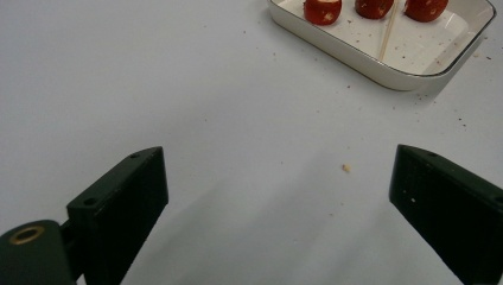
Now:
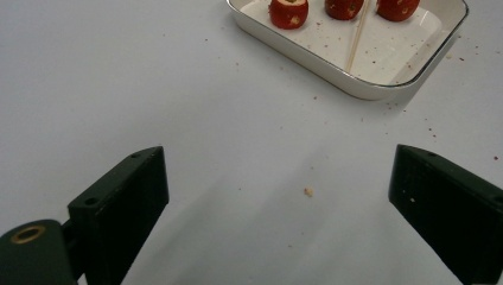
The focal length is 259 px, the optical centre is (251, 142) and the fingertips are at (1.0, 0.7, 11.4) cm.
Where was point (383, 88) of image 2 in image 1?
[416, 77]
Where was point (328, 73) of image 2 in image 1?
[361, 63]
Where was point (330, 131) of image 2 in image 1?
[363, 116]
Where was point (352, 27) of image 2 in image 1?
[382, 26]
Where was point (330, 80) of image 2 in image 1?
[363, 71]
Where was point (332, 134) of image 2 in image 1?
[366, 120]
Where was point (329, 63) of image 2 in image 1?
[362, 52]
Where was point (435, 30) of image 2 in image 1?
[462, 31]
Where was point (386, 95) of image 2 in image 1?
[416, 86]
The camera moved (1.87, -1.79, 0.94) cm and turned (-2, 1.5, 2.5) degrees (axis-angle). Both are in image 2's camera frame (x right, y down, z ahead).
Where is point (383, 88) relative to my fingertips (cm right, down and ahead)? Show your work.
In image 1: (416, 77)
Lens distortion: small
Without the rotation = (416, 77) rotated by (2, -1.5, -2.5) degrees = (405, 61)
Disparity in y = 61 - 88 = -27 px
Pixels from centre = 61 - 142 = -81 px
Depth = (focal length * move down - pixels from centre * move ahead) / disparity = (259 * (-1.79) - (-81) * 0.94) / (-27) = (-463.61 - (-76.14)) / (-27) = -387.47 / (-27) = 14.4 cm
Right of the camera = (x - centre x) * depth / focal length = (383 - 251) * 14.4 / 259 = 7.3 cm
Down from the camera = (y - centre y) * depth / focal length = (88 - 142) * 14.4 / 259 = -3.0 cm
From the fingertips = (right, down, depth) - fingertips = (7.3, -3.0, 14.4) - (1.0, 0.7, 11.4) = (6.3, -3.7, 3.0) cm
Between the fingers? no
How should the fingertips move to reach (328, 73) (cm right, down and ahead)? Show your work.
In image 1: (361, 63)
Lens distortion: small
Without the rotation = (361, 63) rotated by (2, -1.5, -2.5) degrees = (351, 49)
Disparity in y = 49 - 73 = -24 px
Pixels from centre = 49 - 142 = -93 px
Depth = (focal length * move down - pixels from centre * move ahead) / disparity = (259 * (-1.79) - (-93) * 0.94) / (-24) = (-463.61 - (-87.42)) / (-24) = -376.19 / (-24) = 15.7 cm
Right of the camera = (x - centre x) * depth / focal length = (328 - 251) * 15.7 / 259 = 4.7 cm
Down from the camera = (y - centre y) * depth / focal length = (73 - 142) * 15.7 / 259 = -4.2 cm
From the fingertips = (right, down, depth) - fingertips = (4.7, -4.2, 15.7) - (1.0, 0.7, 11.4) = (3.7, -4.9, 4.3) cm
Between the fingers? no
